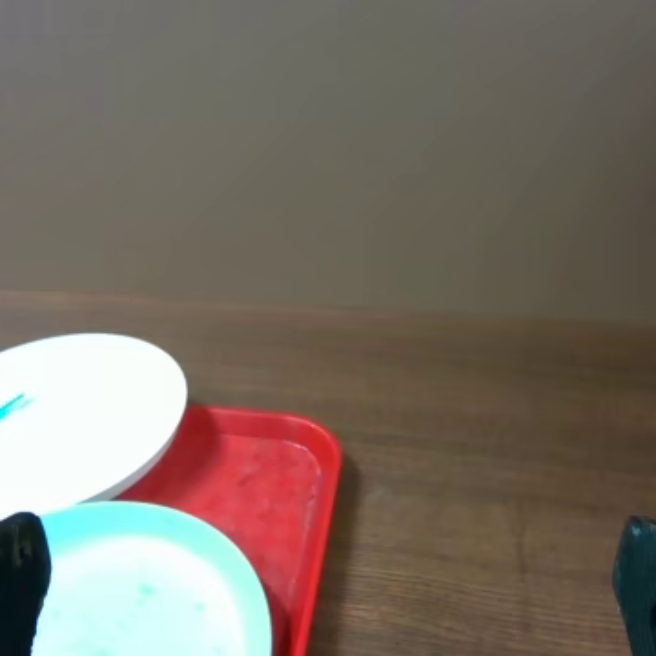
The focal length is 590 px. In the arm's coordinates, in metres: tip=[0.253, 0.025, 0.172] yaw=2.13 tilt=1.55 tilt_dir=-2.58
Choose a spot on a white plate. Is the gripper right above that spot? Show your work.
White plate: pixel (42, 429)
Going straight down, the gripper lands: below the picture
Gap right in the picture ≈ -0.202 m
Gap up in the picture ≈ 0.271 m
Picture right, in the arm's axes = (cos(yaw), sin(yaw)) = (cos(2.13), sin(2.13)) = (-0.531, 0.848)
Picture up, in the arm's axes = (-sin(yaw), cos(yaw)) = (-0.848, -0.531)
Move = gap right · picture right + gap up · picture up = -0.202 · (-0.531, 0.848) + 0.271 · (-0.848, -0.531) = (-0.123, -0.315) m
New position = tip + move = (0.253, 0.025) + (-0.123, -0.315) = (0.130, -0.290) m
Length of the move = √((-0.123)² + (-0.315)²) = 0.338 m
Lined up (within 0.02 m)? 0.338 ≥ 0.02, so no
